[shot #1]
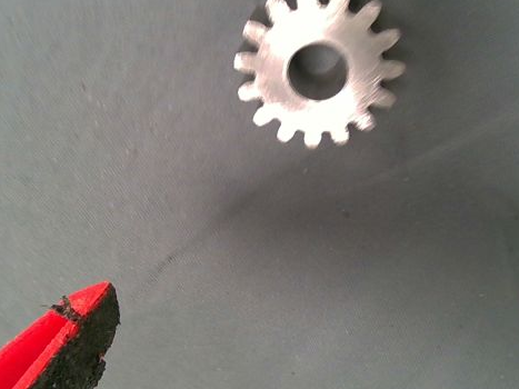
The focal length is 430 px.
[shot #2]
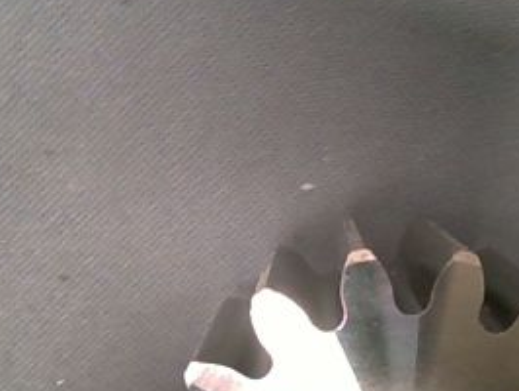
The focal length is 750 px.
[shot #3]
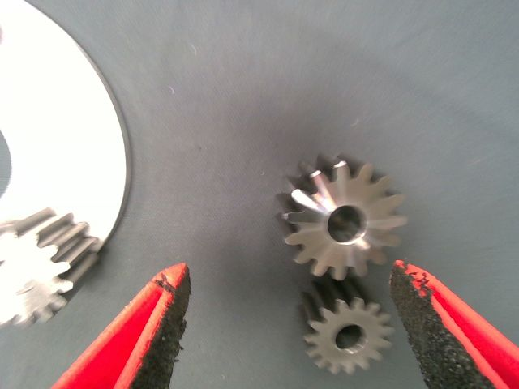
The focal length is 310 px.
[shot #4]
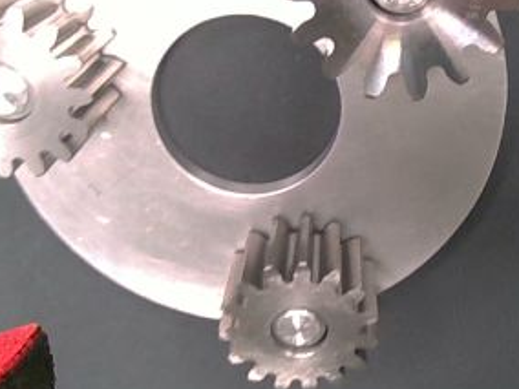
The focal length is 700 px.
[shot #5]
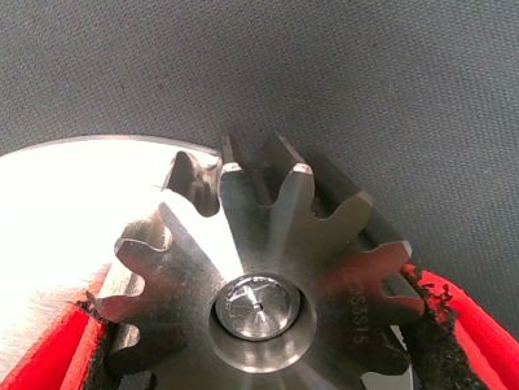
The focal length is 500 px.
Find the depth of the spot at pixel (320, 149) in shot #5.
Approximately 0.109 m
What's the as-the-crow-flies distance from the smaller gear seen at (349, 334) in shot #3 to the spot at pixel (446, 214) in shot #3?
Approximately 0.083 m
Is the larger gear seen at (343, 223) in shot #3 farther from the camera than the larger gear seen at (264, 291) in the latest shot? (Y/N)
Y
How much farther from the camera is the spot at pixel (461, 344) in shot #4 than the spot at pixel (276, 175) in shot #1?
0.073 m
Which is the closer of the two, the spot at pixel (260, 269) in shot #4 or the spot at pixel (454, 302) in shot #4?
The spot at pixel (260, 269) in shot #4
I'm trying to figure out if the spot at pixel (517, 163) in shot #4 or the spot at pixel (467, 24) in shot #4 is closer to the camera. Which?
The spot at pixel (467, 24) in shot #4
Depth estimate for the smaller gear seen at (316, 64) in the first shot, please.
Approximately 0.117 m
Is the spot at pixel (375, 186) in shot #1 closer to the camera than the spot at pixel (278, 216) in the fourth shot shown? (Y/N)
Y
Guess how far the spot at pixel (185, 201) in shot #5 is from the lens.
Approximately 0.072 m
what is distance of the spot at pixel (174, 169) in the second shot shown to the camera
Approximately 0.111 m
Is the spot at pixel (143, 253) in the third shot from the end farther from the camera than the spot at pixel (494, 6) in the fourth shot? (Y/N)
Y
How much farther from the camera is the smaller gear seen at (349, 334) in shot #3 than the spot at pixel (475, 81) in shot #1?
0.034 m
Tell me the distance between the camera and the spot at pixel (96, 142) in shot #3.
Approximately 0.136 m
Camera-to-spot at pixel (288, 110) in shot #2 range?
Approximately 0.110 m
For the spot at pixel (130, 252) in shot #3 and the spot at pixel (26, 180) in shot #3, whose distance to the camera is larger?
The spot at pixel (130, 252) in shot #3
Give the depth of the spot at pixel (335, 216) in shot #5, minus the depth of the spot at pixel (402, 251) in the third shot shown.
-0.101 m
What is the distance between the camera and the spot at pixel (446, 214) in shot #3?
Approximately 0.170 m
